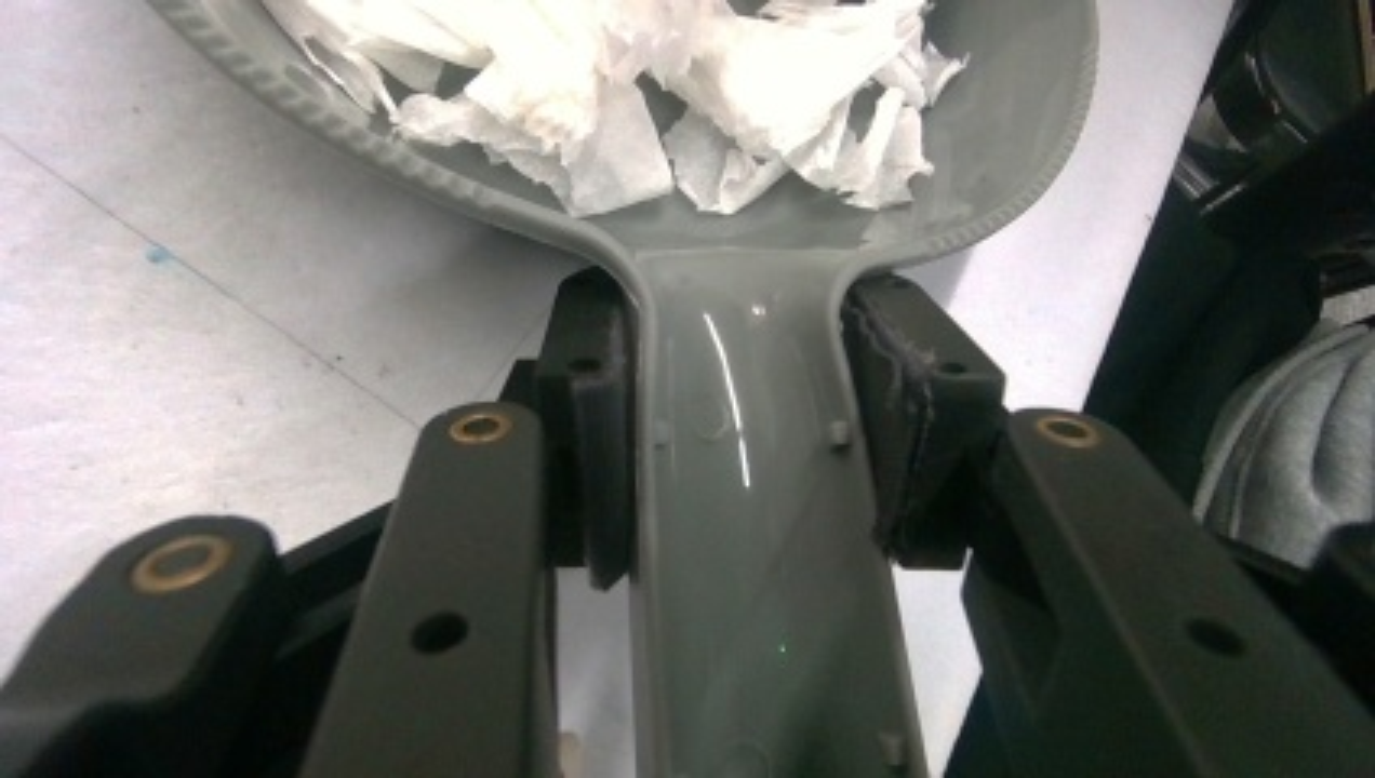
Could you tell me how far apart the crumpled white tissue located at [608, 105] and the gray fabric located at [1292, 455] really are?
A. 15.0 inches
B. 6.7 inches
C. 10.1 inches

C

